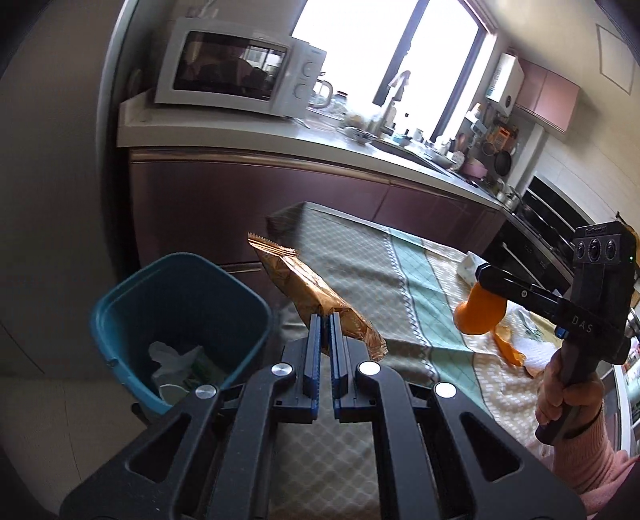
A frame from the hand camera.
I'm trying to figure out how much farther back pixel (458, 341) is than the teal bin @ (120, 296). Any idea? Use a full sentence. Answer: The camera's distance to pixel (458, 341) is greater than its distance to the teal bin @ (120, 296) by 7 cm.
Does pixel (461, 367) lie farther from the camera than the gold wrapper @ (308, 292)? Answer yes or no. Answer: Yes.
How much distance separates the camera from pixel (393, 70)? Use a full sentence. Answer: The camera is separated from pixel (393, 70) by 108 cm.
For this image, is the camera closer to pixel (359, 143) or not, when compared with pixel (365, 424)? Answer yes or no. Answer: No.
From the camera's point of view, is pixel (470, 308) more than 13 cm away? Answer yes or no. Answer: Yes.
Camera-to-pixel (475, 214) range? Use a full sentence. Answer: In camera coordinates, pixel (475, 214) has a depth of 128 cm.
